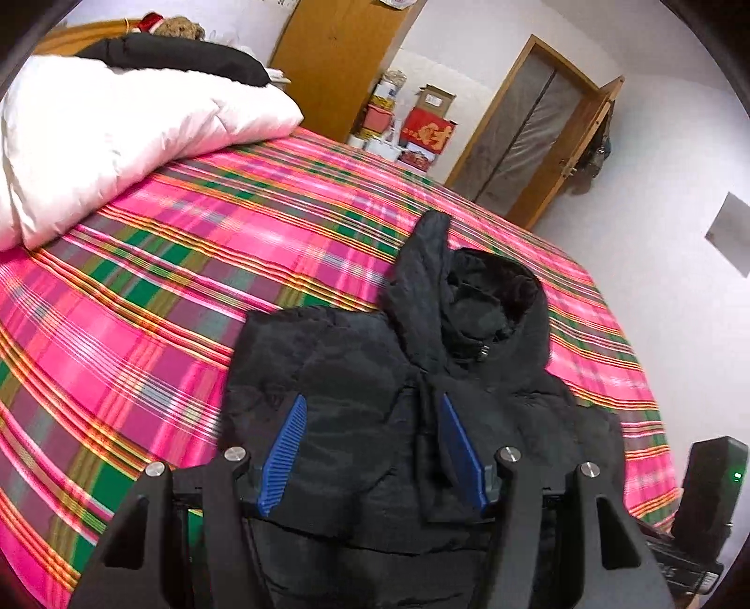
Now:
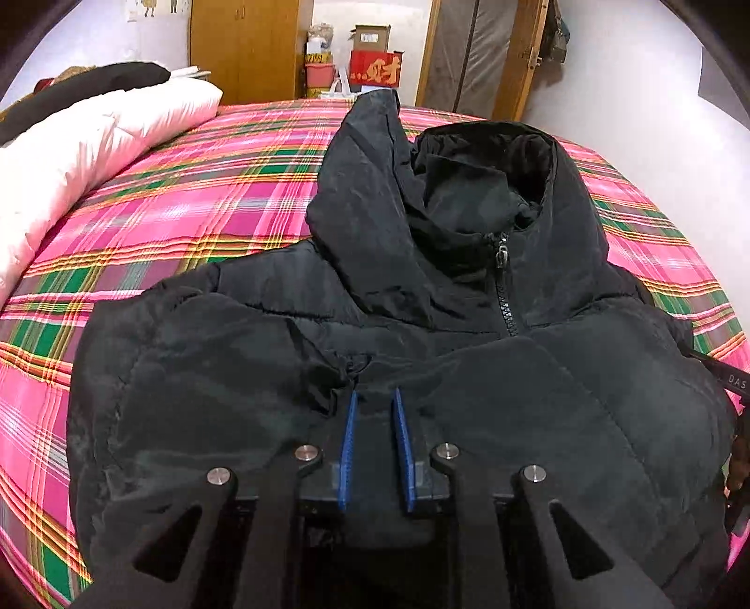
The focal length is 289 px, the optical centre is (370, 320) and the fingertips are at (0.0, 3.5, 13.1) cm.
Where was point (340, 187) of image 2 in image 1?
[409, 291]
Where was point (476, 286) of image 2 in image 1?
[463, 366]
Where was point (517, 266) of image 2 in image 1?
[489, 362]
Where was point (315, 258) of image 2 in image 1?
[387, 329]
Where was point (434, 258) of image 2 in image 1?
[447, 345]
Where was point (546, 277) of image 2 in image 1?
[504, 372]
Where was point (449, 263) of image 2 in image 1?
[453, 350]
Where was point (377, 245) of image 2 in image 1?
[423, 329]
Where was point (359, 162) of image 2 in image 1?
[422, 272]
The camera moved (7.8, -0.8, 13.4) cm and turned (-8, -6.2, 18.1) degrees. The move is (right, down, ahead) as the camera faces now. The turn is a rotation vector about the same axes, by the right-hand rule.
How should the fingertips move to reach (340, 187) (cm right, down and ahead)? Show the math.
Match in image 1: (409, 291)
Lens distortion: small
With the camera's turn undone = (409, 291) rotated by (8, 6.2, -18.1) degrees = (424, 233)
Parallax in x = 424 - 340 = 84 px
Pixels from centre = 424 - 370 = 54 px
Depth = (focal length * move right - pixels from centre * move ahead) / parallax = (289 * 7.8 - 54 * 13.4) / 84 = (2254.2 - 723.6) / 84 = 1530.6 / 84 = 18.2 cm
Right of the camera ~ -2.1 cm
Down from the camera ~ -9.2 cm
Offset = (right, down, depth) - fingertips = (-2.1, -9.2, 18.2) - (0.0, 3.5, 13.1) = (-2.1, -12.7, 5.1) cm
Would the fingertips close on that exact spot? no
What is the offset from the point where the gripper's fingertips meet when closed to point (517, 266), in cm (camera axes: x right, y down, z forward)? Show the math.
Match in image 1: (489, 362)
Lens distortion: too large to triangulate
Estimated depth ~ 17.5 cm
Right of the camera ~ 10.0 cm
Down from the camera ~ -3.7 cm
Offset = (right, down, depth) - fingertips = (10.0, -3.7, 17.5) - (0.0, 3.5, 13.1) = (10.0, -7.2, 4.4) cm
Would the fingertips close on that exact spot? no
